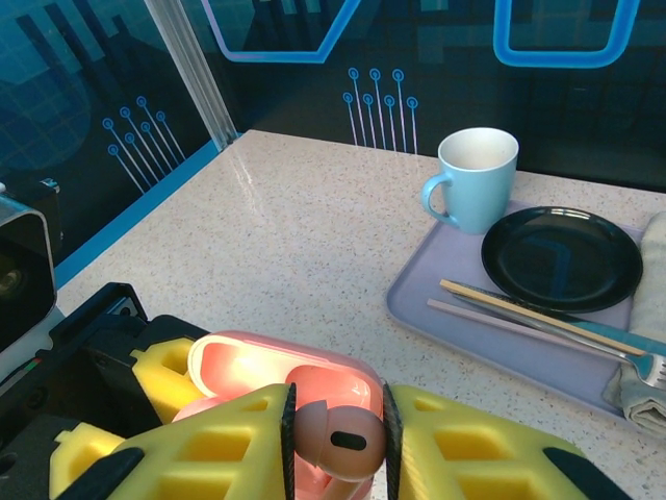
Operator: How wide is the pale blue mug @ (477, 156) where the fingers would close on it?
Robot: 8.5 centimetres.
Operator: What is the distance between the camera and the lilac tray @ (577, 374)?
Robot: 35.4 centimetres.
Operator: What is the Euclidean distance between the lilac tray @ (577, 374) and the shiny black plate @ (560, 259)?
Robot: 12.5 centimetres.
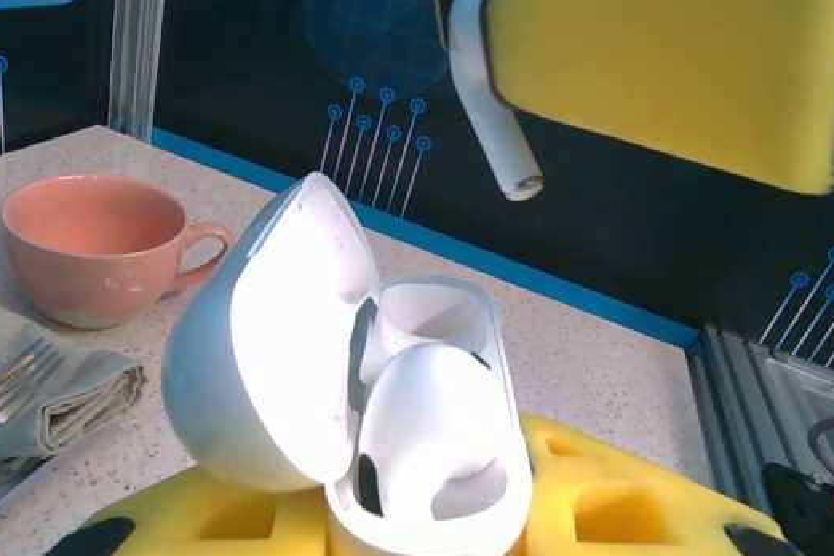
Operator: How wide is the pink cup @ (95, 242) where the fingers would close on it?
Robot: 11.6 centimetres.
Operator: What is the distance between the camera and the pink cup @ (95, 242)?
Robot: 47.2 centimetres.
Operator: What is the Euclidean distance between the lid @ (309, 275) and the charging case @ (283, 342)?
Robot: 1.5 centimetres.
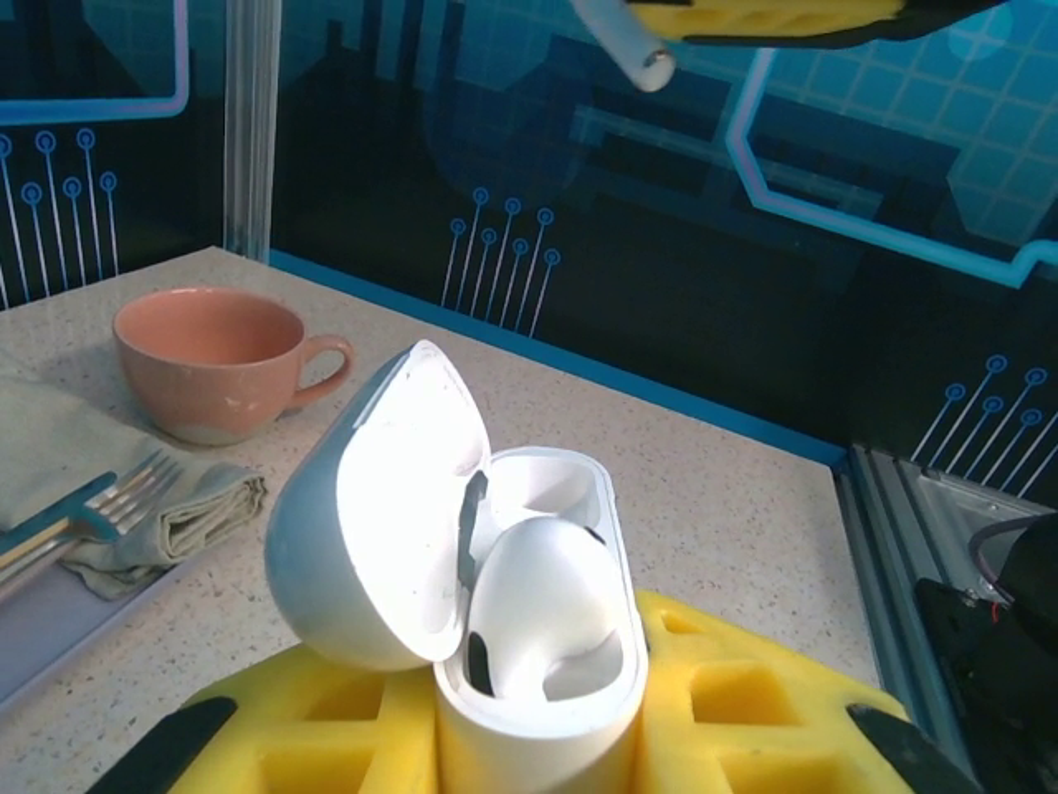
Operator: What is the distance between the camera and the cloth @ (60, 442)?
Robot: 37.4 centimetres.
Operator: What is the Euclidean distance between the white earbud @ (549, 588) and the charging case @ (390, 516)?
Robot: 1.7 centimetres.
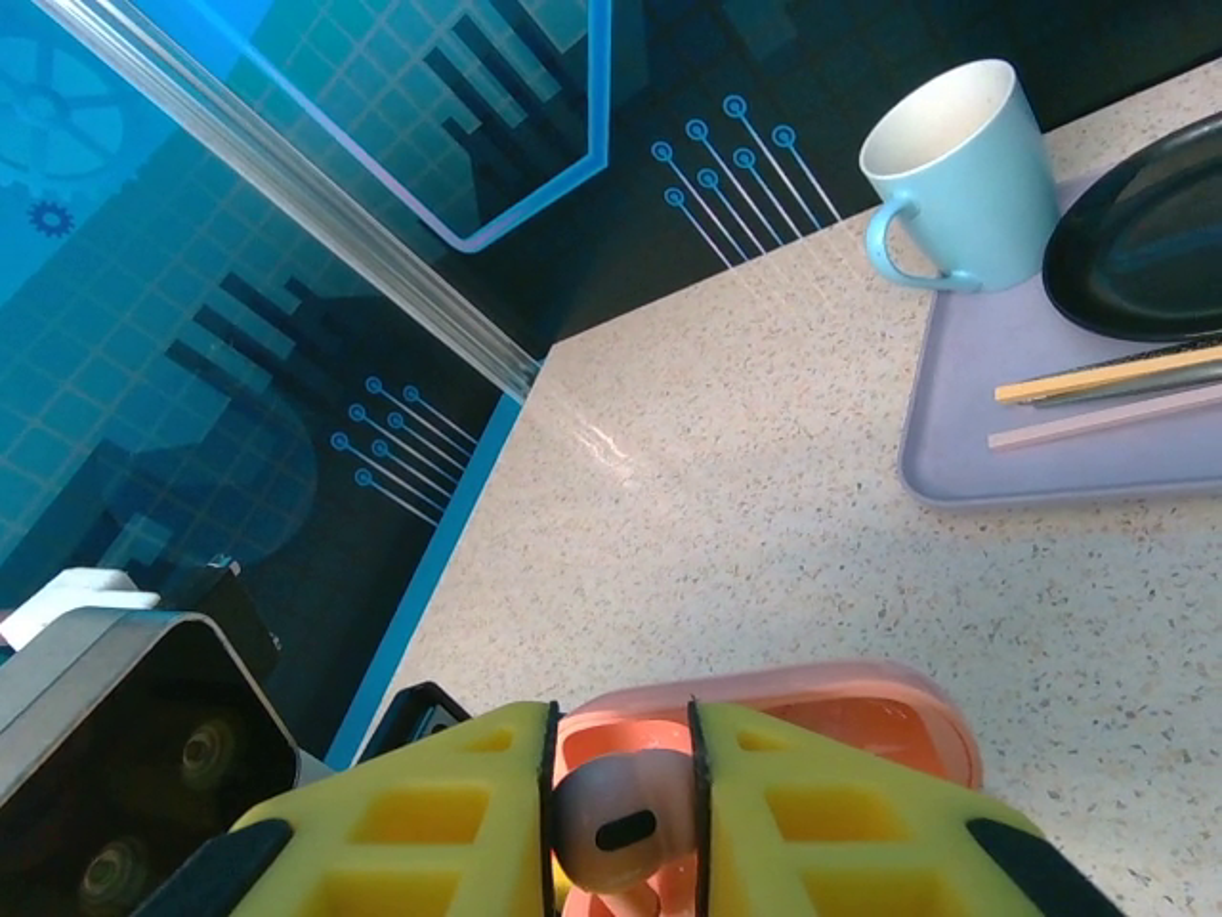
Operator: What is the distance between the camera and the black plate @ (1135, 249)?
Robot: 36.8 centimetres.
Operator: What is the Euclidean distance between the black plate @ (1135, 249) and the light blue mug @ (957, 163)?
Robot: 9.9 centimetres.
